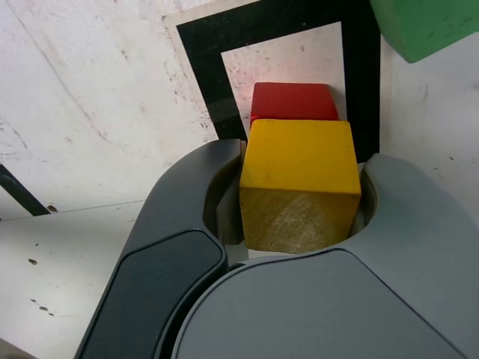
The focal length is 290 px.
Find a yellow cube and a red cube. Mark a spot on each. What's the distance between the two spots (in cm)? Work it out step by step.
Yellow cube: at (299, 160), depth ≈ 10.2 cm
Red cube: at (292, 102), depth ≈ 14.1 cm
Gap across the image ≈ 3.1 cm
Depth gap = 14.1 − 10.2 = 3.9 cm
Distance = √(gap across the image² + depth gap²) = √(3.1² + 3.9²) = 5.0 cm
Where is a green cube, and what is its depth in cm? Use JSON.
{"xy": [426, 26], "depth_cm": 10.4}
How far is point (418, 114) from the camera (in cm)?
16.4
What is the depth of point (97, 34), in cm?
15.2
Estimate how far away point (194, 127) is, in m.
0.184
